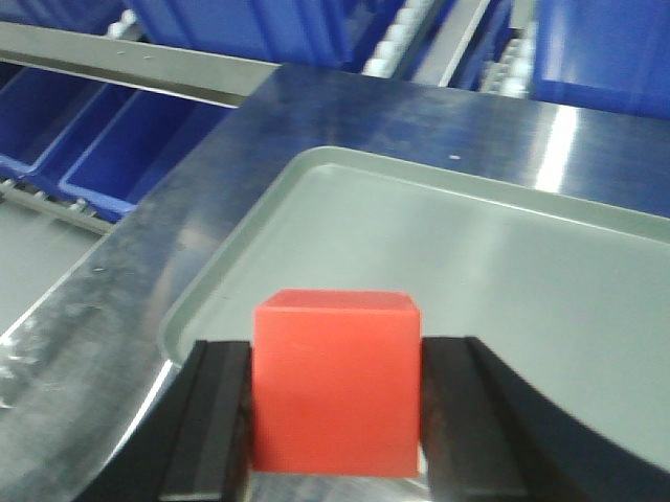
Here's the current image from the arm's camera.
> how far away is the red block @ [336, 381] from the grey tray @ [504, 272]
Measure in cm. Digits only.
29.7
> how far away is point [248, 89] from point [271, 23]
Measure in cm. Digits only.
11.5
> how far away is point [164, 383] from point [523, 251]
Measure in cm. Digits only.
27.1
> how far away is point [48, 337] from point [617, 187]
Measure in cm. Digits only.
45.0
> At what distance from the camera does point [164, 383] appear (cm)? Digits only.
35.7
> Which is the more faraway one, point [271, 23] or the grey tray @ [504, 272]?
point [271, 23]
